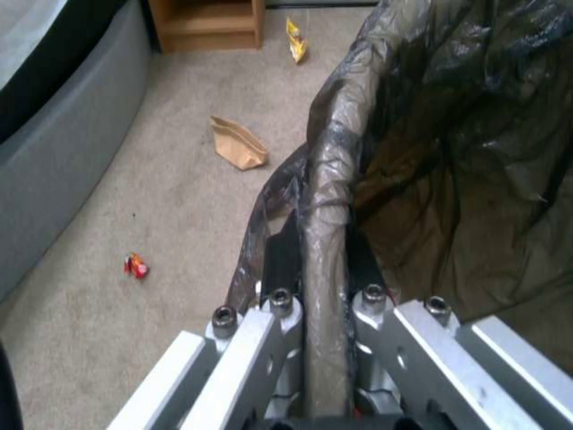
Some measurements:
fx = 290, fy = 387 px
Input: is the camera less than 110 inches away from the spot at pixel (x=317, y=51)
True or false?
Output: true
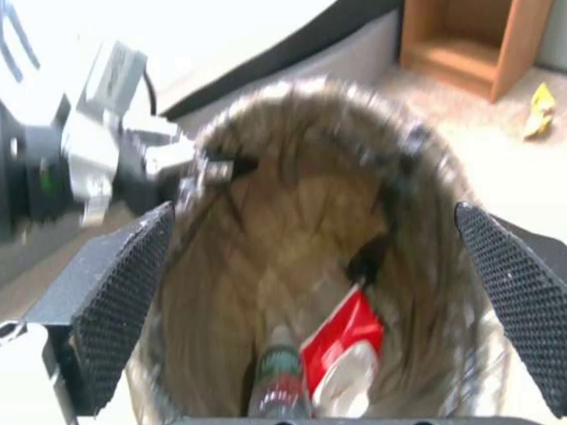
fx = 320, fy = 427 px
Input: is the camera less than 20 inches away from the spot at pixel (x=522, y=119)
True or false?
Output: false
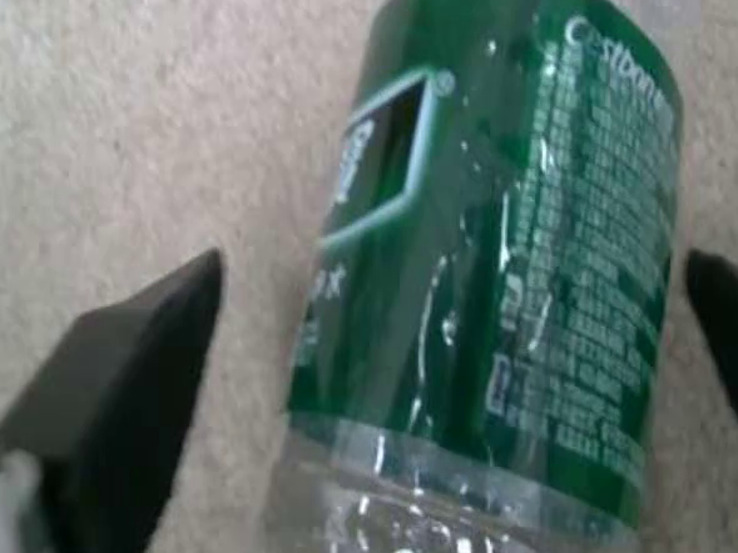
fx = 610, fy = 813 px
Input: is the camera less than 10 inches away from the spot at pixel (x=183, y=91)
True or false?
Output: true
